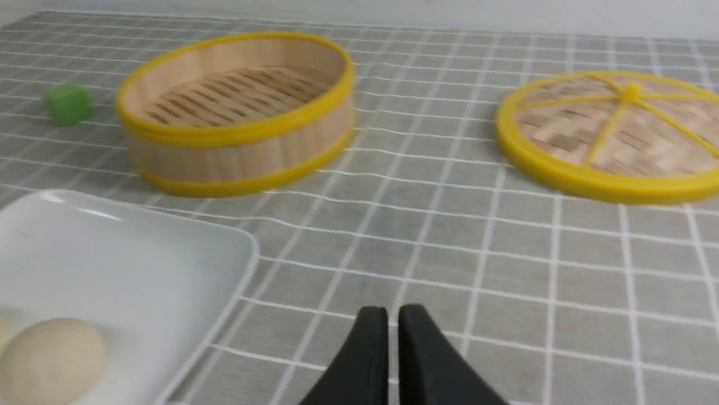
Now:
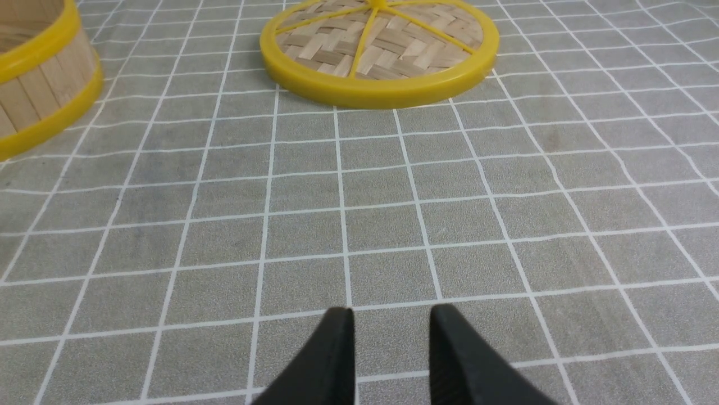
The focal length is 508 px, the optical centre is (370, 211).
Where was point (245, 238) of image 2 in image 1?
[453, 309]
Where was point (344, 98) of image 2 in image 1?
[572, 186]
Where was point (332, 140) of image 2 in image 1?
[551, 227]
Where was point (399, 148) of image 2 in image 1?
[621, 250]
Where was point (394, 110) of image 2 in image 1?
[622, 206]
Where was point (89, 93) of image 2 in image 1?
[343, 142]
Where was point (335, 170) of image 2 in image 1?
[549, 258]
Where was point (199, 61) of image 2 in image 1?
[435, 124]
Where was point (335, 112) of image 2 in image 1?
[558, 197]
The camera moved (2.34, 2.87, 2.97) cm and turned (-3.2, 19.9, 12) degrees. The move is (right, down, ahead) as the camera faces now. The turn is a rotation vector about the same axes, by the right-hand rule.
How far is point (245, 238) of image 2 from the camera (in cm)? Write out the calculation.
In image 1: (453, 309)
Lens distortion: small
Without the rotation = (453, 309) rotated by (3.2, -19.9, -12) degrees = (292, 279)
Shift in x = 292 - 245 = 47 px
Pixels from centre = 292 - 370 = -78 px
Depth = (focal length * move right - pixels from centre * move ahead) / shift = (508 * 2.34 - (-78) * 2.97) / 47 = (1188.72 - (-231.66)) / 47 = 1420.38 / 47 = 30.2 cm
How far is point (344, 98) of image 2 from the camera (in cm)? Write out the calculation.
In image 1: (572, 186)
Lens distortion: small
Without the rotation = (572, 186) rotated by (3.2, -19.9, -12) degrees = (376, 139)
Shift in y = 139 - 98 = 41 px
Pixels from centre = 139 - 211 = -72 px
Depth = (focal length * move down - pixels from centre * move ahead) / shift = (508 * 2.87 - (-72) * 2.97) / 41 = (1457.96 - (-213.84)) / 41 = 1671.8 / 41 = 40.8 cm
